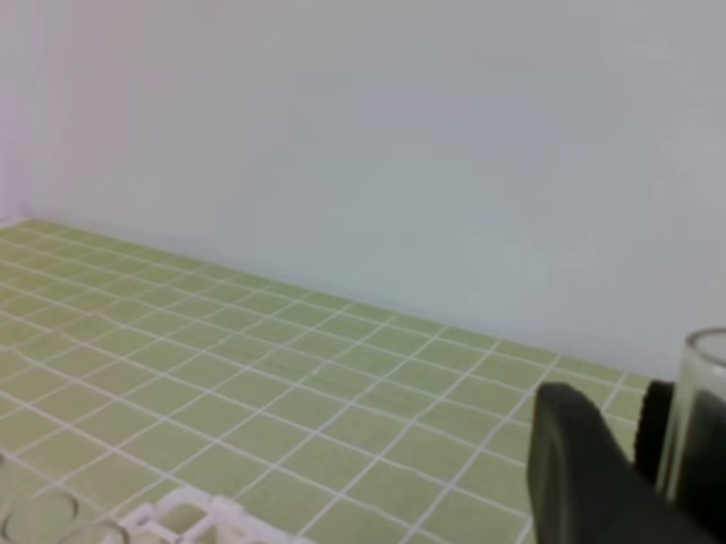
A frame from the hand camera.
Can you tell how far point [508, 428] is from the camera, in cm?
44.6 cm
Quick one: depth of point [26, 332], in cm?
59.4 cm
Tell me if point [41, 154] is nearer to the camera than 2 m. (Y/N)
Y
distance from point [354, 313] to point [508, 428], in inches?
8.2 in
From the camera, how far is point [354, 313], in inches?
24.3 in
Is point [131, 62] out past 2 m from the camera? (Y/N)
N
